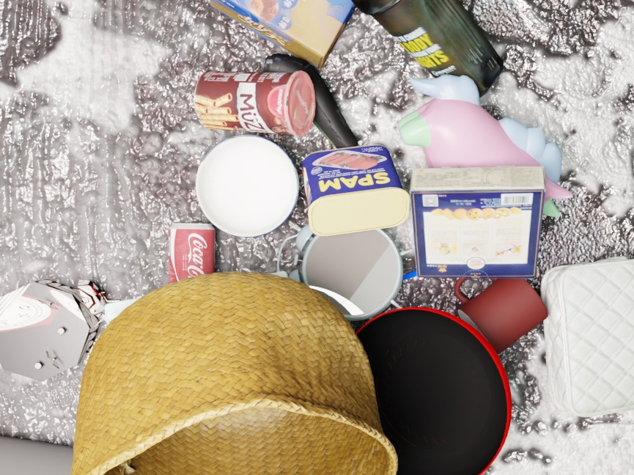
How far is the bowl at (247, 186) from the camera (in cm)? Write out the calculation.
Edge pixels: (195, 186), (299, 186)
Real size ~ 12.3 cm
Size in pixels = 299 - 195 = 104 px
Focal length ~ 670 px
Distance = focal length * real size / size in pixels = 670 * 12.3 / 104 = 79.2 cm
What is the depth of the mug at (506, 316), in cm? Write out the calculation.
Edge pixels: (457, 312), (547, 312)
Real size ~ 11.2 cm
Size in pixels = 547 - 457 = 90 px
Distance = focal length * real size / size in pixels = 670 * 11.2 / 90 = 83.4 cm
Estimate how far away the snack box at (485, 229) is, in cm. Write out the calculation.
Edge pixels: (412, 220), (541, 220)
Real size ~ 14.9 cm
Size in pixels = 541 - 412 = 129 px
Distance = focal length * real size / size in pixels = 670 * 14.9 / 129 = 77.4 cm
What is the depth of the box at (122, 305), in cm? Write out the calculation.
Edge pixels: (102, 319), (285, 271)
Real size ~ 21.5 cm
Size in pixels = sqrt((285 - 102)**2 + (319 - 271)**2) = 189 px
Distance = focal length * real size / size in pixels = 670 * 21.5 / 189 = 76.2 cm
